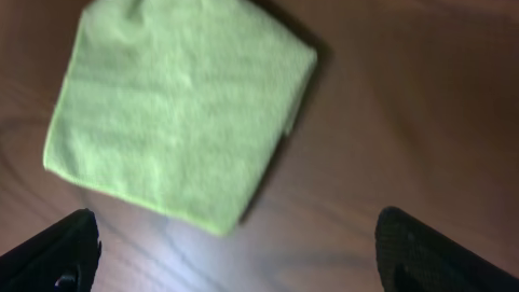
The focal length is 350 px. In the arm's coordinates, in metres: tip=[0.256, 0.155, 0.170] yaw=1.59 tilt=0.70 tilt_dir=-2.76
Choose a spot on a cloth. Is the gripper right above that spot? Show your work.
Cloth: at (190, 69)
Spot straight below the gripper: (301, 203)
Error right in the image ~ -0.084 m
Error up in the image ~ 0.106 m
Image right, in the arm's axes = (cos(yaw), sin(yaw)) = (cos(1.59), sin(1.59)) = (-0.019, 1.000)
Image up, in the arm's axes = (-sin(yaw), cos(yaw)) = (-1.000, -0.019)
Move = error right * image right + error up * image up = -0.084 * (-0.019, 1.000) + 0.106 * (-1.000, -0.019) = (-0.104, -0.086) m
Target = tip + move = (0.256, 0.155) + (-0.104, -0.086) = (0.152, 0.069) m
Length of the move = sqrt((-0.104)**2 + (-0.086)**2) = 0.135 m
Lined up (within 0.02 m)? 0.135 >= 0.02, so no
